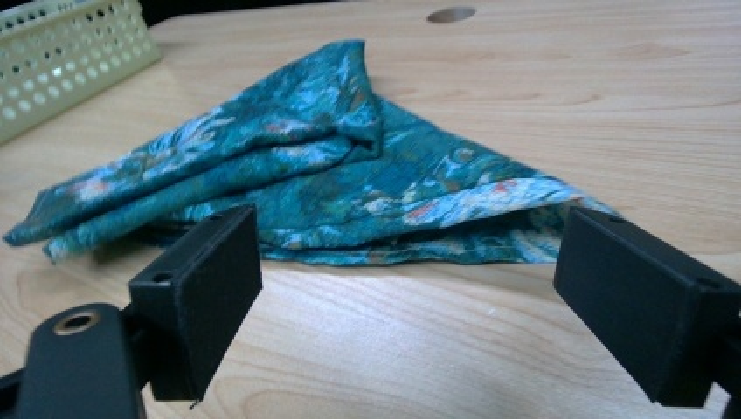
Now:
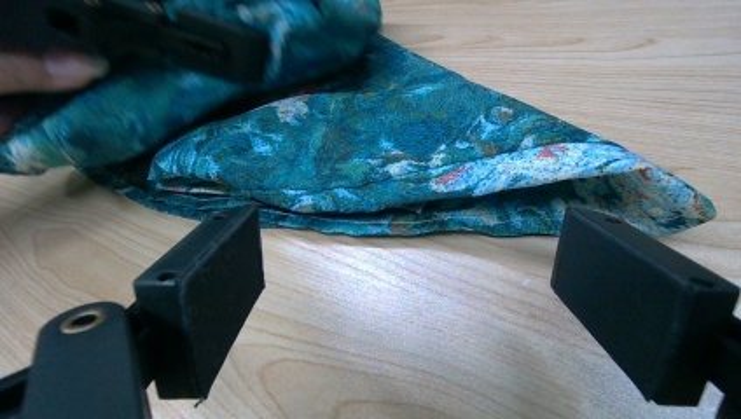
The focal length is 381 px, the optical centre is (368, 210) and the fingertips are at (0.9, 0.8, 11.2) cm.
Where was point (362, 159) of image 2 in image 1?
[346, 201]
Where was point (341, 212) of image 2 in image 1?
[326, 247]
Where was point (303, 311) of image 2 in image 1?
[285, 344]
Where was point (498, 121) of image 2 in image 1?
[460, 161]
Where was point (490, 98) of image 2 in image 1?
[454, 142]
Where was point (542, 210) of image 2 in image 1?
[502, 240]
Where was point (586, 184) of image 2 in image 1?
[539, 215]
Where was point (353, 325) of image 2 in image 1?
[333, 356]
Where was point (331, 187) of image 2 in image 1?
[317, 224]
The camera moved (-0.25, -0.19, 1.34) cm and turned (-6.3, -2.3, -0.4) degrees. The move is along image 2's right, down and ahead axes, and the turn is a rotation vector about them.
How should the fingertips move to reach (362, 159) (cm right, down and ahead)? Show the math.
Same point in image 1: (346, 201)
Lens distortion: small
Without the rotation = (346, 201) rotated by (6.3, 2.3, 0.4) degrees = (361, 159)
Shift in x = 361 - 362 = -1 px, too small to triangulate
Estimated depth: about 15.4 cm
Right of the camera = (x - centre x) * depth / focal length = (362 - 368) * 15.4 / 381 = -0.2 cm
Down from the camera = (y - centre y) * depth / focal length = (159 - 210) * 15.4 / 381 = -2.1 cm
Offset = (right, down, depth) - fingertips = (-0.2, -2.1, 15.4) - (0.9, 0.8, 11.2) = (-1.1, -2.9, 4.2) cm
Between the fingers? no
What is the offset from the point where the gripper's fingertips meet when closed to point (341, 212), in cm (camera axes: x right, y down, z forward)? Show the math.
Same point in image 1: (326, 247)
Lens distortion: small
Without the rotation = (326, 247) rotated by (6.3, 2.3, 0.4) degrees = (341, 205)
Shift in y = 205 - 212 = -7 px, too small to triangulate
Estimated depth: about 15.4 cm
Right of the camera = (x - centre x) * depth / focal length = (341 - 368) * 15.4 / 381 = -1.1 cm
Down from the camera = (y - centre y) * depth / focal length = (212 - 210) * 15.4 / 381 = 0.1 cm
Offset = (right, down, depth) - fingertips = (-1.1, 0.1, 15.4) - (0.9, 0.8, 11.2) = (-2.0, -0.7, 4.2) cm
Between the fingers? no
